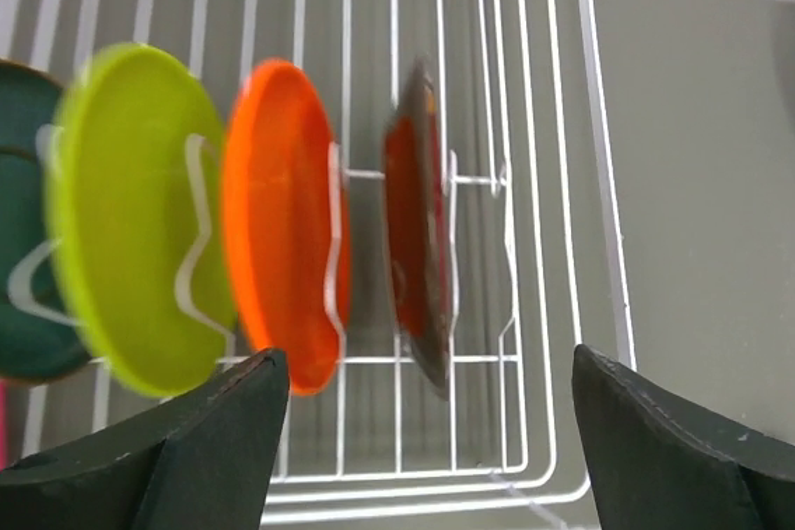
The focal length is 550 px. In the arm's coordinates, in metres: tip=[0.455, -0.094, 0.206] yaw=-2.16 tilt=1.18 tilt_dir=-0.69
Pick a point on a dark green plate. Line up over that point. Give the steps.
Dark green plate: at (14, 344)
Going straight down, the gripper lands at: (364, 411)
Error right in the image ≈ -0.150 m
Error up in the image ≈ 0.017 m
Image right, in the arm's axes = (cos(yaw), sin(yaw)) = (cos(-2.16), sin(-2.16)) = (-0.556, -0.831)
Image up, in the arm's axes = (-sin(yaw), cos(yaw)) = (0.831, -0.556)
Move = error right × image right + error up × image up = -0.150 × (-0.556, -0.831) + 0.017 × (0.831, -0.556) = (0.098, 0.115) m
Goal = tip + move = (0.455, -0.094) + (0.098, 0.115) = (0.553, 0.021) m
Length of the move = √(0.098² + 0.115²) = 0.151 m
Lined up before moving (within 0.02 m)? 0.151 ≥ 0.02, so no
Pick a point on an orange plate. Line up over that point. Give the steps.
Orange plate: at (275, 199)
Going straight down, the gripper lands at: (364, 411)
Error right in the image ≈ -0.049 m
Error up in the image ≈ 0.072 m
Image right, in the arm's axes = (cos(yaw), sin(yaw)) = (cos(-2.16), sin(-2.16)) = (-0.556, -0.831)
Image up, in the arm's axes = (-sin(yaw), cos(yaw)) = (0.831, -0.556)
Move = error right × image right + error up × image up = -0.049 × (-0.556, -0.831) + 0.072 × (0.831, -0.556) = (0.087, 0.001) m
Goal = tip + move = (0.455, -0.094) + (0.087, 0.001) = (0.542, -0.093) m
Length of the move = √(0.087² + 0.001²) = 0.087 m
Lined up before moving (within 0.02 m)? 0.087 ≥ 0.02, so no
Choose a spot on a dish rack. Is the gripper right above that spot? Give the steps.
Dish rack: at (387, 470)
Going straight down, the gripper lands at: (364, 411)
Error right in the image ≈ 0.014 m
Error up in the image ≈ -0.033 m
Image right, in the arm's axes = (cos(yaw), sin(yaw)) = (cos(-2.16), sin(-2.16)) = (-0.556, -0.831)
Image up, in the arm's axes = (-sin(yaw), cos(yaw)) = (0.831, -0.556)
Move = error right × image right + error up × image up = 0.014 × (-0.556, -0.831) + (-0.033) × (0.831, -0.556) = (-0.035, 0.007) m
Goal = tip + move = (0.455, -0.094) + (-0.035, 0.007) = (0.420, -0.087) m
Length of the move = √((-0.035)² + 0.007²) = 0.036 m
Lined up (within 0.02 m)? 0.036 ≥ 0.02, so no
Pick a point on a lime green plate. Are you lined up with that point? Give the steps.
Lime green plate: at (126, 227)
Going straight down, the gripper lands at: (364, 411)
Error right in the image ≈ -0.101 m
Error up in the image ≈ 0.056 m
Image right, in the arm's axes = (cos(yaw), sin(yaw)) = (cos(-2.16), sin(-2.16)) = (-0.556, -0.831)
Image up, in the arm's axes = (-sin(yaw), cos(yaw)) = (0.831, -0.556)
Move = error right × image right + error up × image up = -0.101 × (-0.556, -0.831) + 0.056 × (0.831, -0.556) = (0.103, 0.053) m
Goal = tip + move = (0.455, -0.094) + (0.103, 0.053) = (0.558, -0.041) m
Length of the move = √(0.103² + 0.053²) = 0.116 m
Lined up (within 0.02 m)? 0.116 ≥ 0.02, so no
